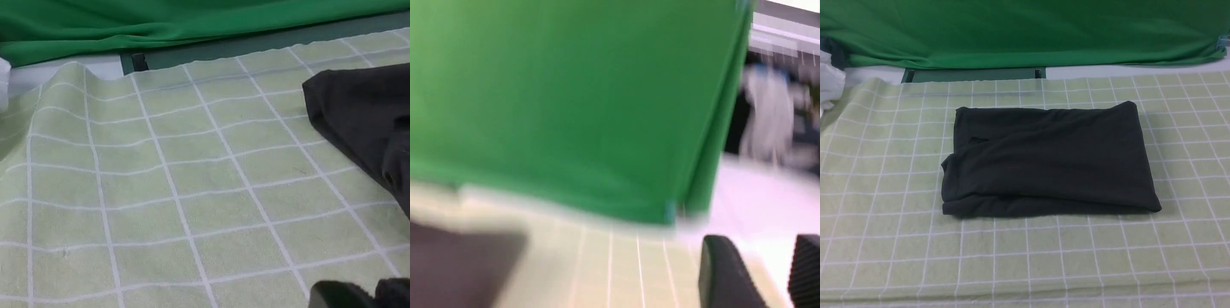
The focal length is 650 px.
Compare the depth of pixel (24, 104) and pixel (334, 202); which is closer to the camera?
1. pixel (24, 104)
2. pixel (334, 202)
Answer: 2. pixel (334, 202)
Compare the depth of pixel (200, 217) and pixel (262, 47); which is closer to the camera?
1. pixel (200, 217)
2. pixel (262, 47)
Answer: 1. pixel (200, 217)
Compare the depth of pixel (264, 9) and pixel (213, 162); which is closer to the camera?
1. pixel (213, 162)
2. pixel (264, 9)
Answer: 1. pixel (213, 162)
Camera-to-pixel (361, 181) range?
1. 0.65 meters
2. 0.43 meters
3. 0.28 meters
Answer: 2. 0.43 meters
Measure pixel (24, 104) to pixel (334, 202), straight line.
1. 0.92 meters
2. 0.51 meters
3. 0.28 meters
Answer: 3. 0.28 meters
